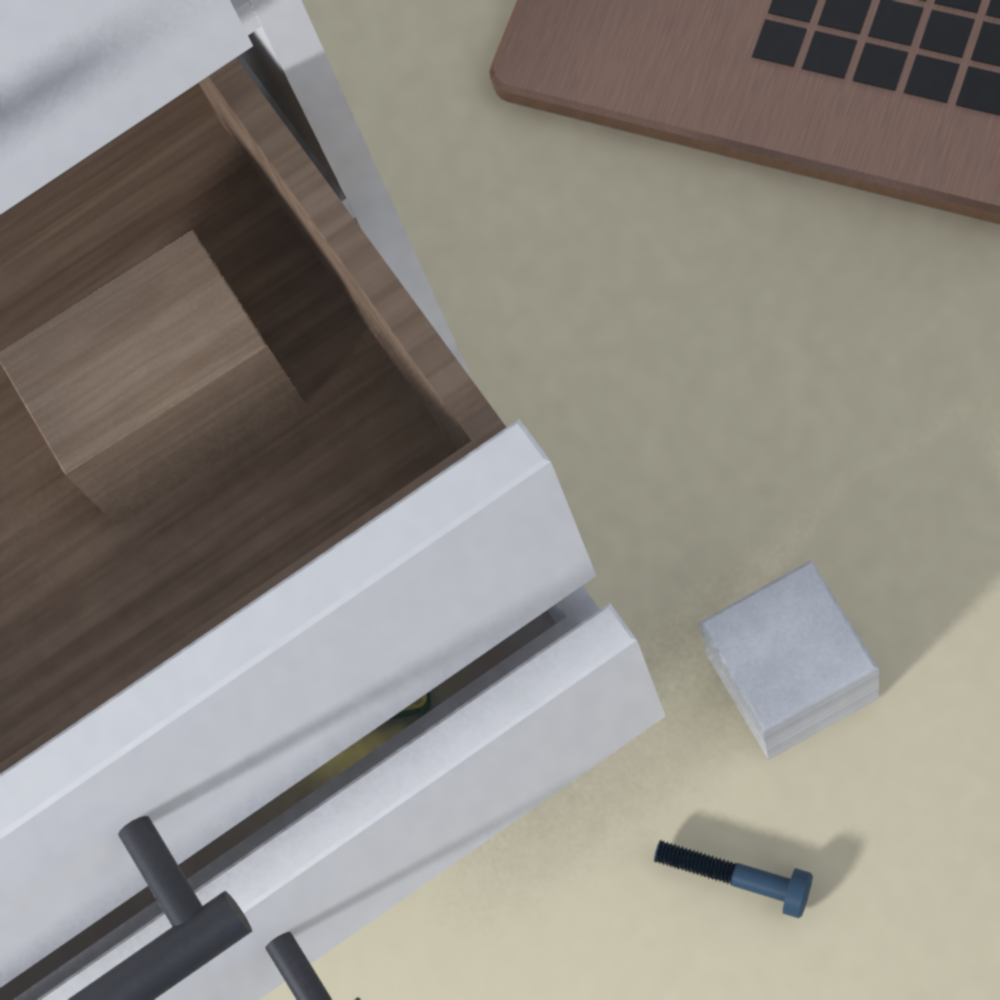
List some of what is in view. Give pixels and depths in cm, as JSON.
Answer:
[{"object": "bolt", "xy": [741, 876], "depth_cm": 69.7}]

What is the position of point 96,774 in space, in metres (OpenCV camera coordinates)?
(-0.083, 0.057, 0.448)

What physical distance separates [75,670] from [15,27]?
0.581 feet

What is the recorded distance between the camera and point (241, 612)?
0.45m

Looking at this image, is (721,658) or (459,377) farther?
(721,658)

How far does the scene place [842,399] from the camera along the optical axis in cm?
75.6

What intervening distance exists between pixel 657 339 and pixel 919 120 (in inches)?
4.79

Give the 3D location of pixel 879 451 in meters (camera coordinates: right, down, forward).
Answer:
(0.131, -0.017, 0.748)

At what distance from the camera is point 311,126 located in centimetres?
54.0

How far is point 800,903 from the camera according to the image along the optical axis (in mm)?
688

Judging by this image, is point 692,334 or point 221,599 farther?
point 692,334

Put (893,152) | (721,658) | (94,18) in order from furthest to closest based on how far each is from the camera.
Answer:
(893,152) → (721,658) → (94,18)

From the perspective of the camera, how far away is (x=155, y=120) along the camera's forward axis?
1.874 ft

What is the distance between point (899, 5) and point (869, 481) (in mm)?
180

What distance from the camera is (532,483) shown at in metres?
0.46

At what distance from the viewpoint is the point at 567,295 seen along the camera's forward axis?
78.6 cm

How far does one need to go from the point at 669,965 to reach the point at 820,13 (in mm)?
347

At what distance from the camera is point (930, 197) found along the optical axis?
76.6cm
